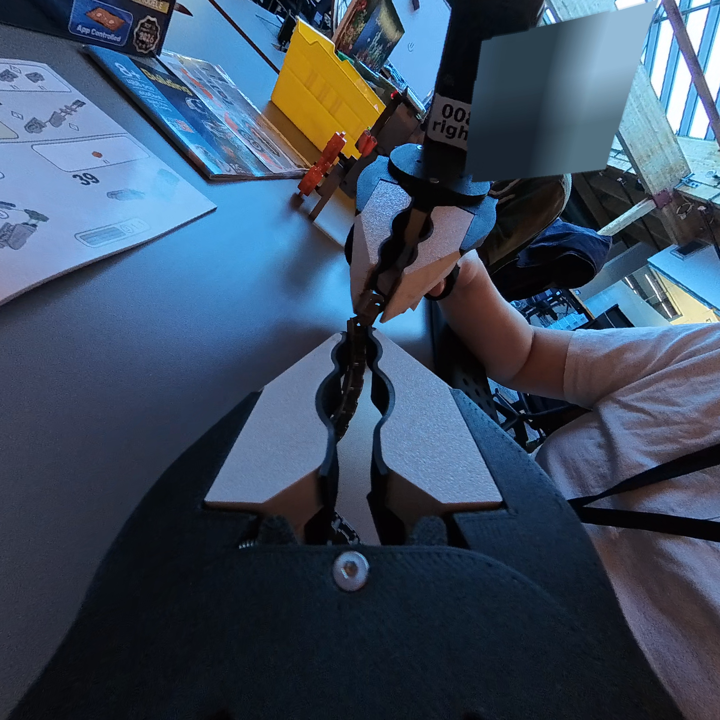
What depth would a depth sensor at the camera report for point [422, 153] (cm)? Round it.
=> About 22cm
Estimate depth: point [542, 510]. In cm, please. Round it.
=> About 6cm
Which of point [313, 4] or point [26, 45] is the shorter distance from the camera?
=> Point [26, 45]
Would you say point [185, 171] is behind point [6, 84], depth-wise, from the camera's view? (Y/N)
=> Y
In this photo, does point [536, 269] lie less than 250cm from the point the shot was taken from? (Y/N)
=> Y
